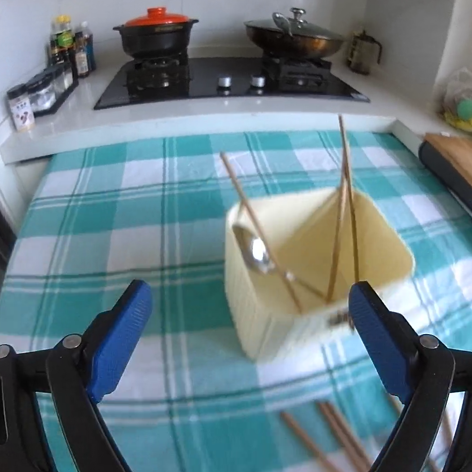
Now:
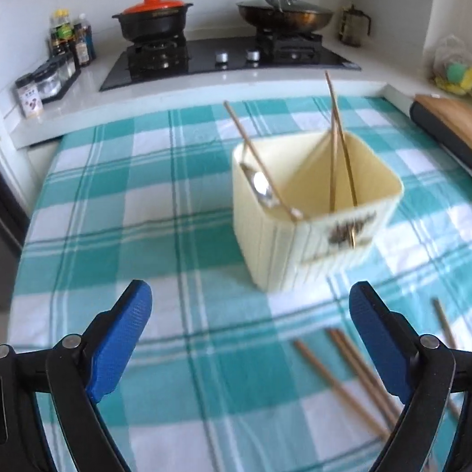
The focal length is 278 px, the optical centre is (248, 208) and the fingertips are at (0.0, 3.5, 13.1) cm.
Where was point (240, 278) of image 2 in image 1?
[229, 344]
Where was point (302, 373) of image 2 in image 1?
[287, 443]
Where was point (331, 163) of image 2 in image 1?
[336, 232]
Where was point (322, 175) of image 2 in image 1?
[324, 242]
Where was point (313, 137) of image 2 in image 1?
[317, 196]
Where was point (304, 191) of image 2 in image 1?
[303, 255]
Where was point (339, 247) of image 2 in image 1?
[338, 326]
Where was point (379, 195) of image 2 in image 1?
[386, 273]
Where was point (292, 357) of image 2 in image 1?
[277, 428]
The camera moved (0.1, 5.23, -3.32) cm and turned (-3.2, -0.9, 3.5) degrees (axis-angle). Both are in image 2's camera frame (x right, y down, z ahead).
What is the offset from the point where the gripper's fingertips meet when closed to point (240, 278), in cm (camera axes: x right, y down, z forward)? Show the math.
Same point in image 1: (229, 344)
Lens distortion: too large to triangulate
Estimated depth ≈ 32.5 cm
Right of the camera = (x - centre x) * depth / focal length = (240 - 248) * 32.5 / 278 = -0.9 cm
Down from the camera = (y - centre y) * depth / focal length = (278 - 208) * 32.5 / 278 = 8.2 cm
From the fingertips = (right, down, depth) - fingertips = (-0.9, 8.2, 32.5) - (0.0, 3.5, 13.1) = (-0.9, 4.7, 19.4) cm
Would the fingertips close on that exact spot? no
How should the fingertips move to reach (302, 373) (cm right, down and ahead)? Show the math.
Same point in image 1: (287, 443)
Lens distortion: too large to triangulate
Estimated depth ≈ 24.8 cm
Right of the camera ≈ 5.5 cm
Down from the camera ≈ 17.0 cm
From the fingertips = (right, down, depth) - fingertips = (5.5, 17.0, 24.8) - (0.0, 3.5, 13.1) = (5.5, 13.5, 11.7) cm
Would the fingertips close on that exact spot? no
